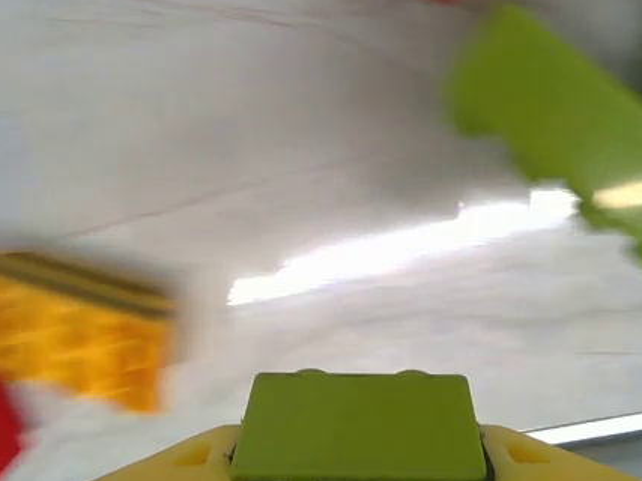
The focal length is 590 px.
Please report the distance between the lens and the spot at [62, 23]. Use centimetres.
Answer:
14.6 cm.
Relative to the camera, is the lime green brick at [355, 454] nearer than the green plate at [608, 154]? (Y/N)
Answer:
Y
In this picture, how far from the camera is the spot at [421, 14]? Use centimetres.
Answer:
12.8 cm or so.
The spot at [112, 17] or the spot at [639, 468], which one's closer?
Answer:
It's the spot at [112, 17].
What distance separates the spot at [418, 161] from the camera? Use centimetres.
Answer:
Maybe 14.2 cm.
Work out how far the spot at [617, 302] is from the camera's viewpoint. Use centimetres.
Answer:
14.6 cm, roughly.
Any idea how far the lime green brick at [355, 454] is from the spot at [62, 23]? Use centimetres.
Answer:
Around 12.7 cm.
